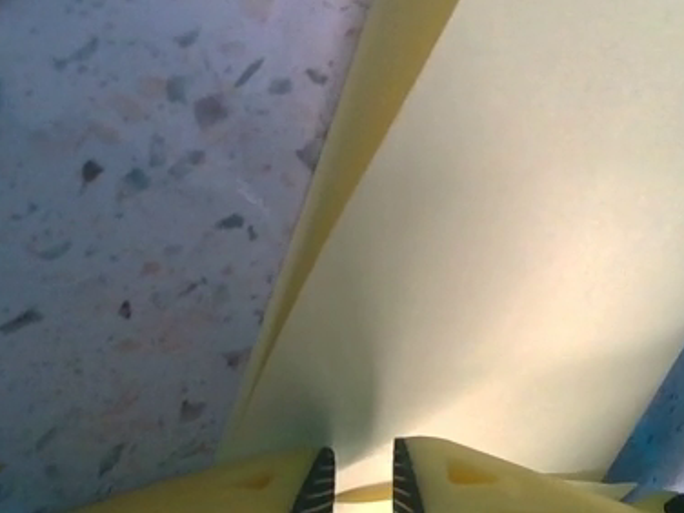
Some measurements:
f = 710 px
**does the camera sit more than 0.2 m from the yellow paper sheet at (x=581, y=139)**
no

**In this photo, does the spot at pixel (x=64, y=495) lie less than 0.056 m from the point the shot was taken from?**
no

**What's the distance from my viewpoint to the speckled tabletop at (x=35, y=139)? Report lengths in m. Digits only.**
0.055

**Report the depth value at the spot at pixel (x=643, y=237). Report lengths in m. Digits only.**
0.126

**What's the camera's distance to the spot at pixel (x=583, y=406)? Report lengths in m. Digits only.**
0.140

**Could you figure out which of the spot at pixel (x=619, y=446) and the spot at pixel (x=437, y=22) is farther away?**
spot at pixel (x=619, y=446)

